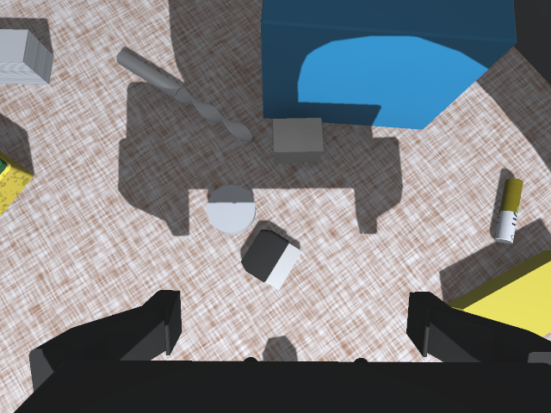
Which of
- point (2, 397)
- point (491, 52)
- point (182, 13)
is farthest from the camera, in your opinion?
point (182, 13)

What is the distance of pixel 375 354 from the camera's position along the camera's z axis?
212 mm

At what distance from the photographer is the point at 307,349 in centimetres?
21.2

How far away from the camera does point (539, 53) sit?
497mm

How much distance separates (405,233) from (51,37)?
0.972 ft

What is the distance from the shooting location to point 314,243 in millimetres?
225

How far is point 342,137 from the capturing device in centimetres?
24.0

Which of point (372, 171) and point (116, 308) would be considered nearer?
point (116, 308)

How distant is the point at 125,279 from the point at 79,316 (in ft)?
0.116

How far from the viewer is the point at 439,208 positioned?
23.2 centimetres

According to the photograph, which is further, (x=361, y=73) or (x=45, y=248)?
(x=45, y=248)

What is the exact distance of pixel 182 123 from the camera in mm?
239

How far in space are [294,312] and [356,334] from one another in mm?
42

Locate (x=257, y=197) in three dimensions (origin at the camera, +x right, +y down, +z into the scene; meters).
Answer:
(-0.012, -0.006, 0.230)

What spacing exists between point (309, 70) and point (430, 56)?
2.37 inches

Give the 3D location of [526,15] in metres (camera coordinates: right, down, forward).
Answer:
(0.362, -0.276, 0.481)

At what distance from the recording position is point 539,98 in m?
0.250
